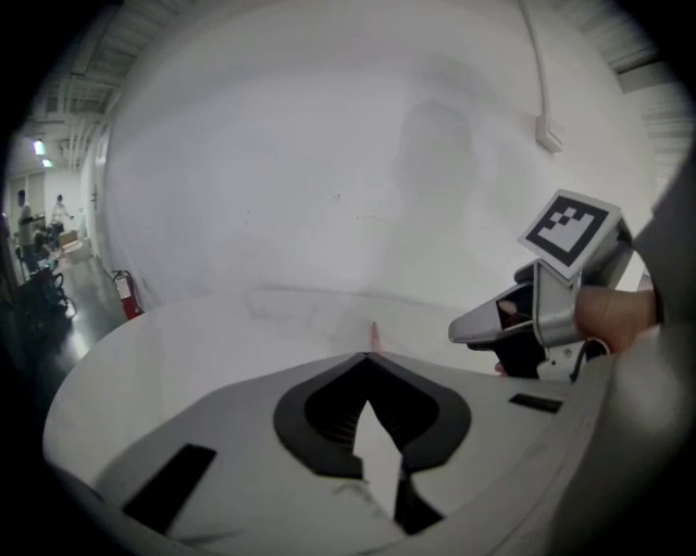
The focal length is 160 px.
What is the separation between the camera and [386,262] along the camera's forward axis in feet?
1.26

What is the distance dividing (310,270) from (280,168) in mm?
259

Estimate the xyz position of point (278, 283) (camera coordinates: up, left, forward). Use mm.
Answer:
(-24, 197, 407)

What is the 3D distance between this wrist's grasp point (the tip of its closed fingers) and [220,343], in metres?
0.21

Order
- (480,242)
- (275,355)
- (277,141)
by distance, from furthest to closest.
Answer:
(480,242), (277,141), (275,355)

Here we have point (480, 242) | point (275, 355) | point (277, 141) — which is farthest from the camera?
point (480, 242)

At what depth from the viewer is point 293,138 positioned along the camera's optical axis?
11.99 inches

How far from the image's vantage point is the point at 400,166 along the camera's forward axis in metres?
0.32

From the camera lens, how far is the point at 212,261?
397mm

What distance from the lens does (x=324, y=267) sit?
1.285ft

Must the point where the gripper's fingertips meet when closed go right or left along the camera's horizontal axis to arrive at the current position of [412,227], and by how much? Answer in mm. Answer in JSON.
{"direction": "right", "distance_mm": 126}

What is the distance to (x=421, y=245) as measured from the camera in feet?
1.21

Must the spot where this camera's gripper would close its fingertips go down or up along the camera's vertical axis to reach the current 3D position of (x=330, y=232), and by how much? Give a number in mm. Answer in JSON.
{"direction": "up", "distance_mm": 150}

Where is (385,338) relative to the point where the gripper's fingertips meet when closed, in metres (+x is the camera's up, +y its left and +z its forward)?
(-0.057, -0.046, 0.162)

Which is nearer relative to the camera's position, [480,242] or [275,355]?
[275,355]

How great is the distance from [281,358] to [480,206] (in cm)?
50.7

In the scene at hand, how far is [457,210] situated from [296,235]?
0.39 metres

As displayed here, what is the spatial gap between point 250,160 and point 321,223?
252mm

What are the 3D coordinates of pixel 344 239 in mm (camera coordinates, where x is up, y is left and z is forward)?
(82, 23, 373)

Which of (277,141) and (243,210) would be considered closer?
(277,141)

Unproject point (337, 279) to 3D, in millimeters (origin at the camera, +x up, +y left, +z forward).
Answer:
(-12, 41, 398)

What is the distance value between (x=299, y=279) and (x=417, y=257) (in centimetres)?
29.3

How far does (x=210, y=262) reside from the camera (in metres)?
0.40

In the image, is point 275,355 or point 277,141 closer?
point 275,355

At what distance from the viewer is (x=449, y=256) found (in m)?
0.37

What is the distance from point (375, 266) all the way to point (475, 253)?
0.26 metres

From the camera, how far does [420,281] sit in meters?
0.39
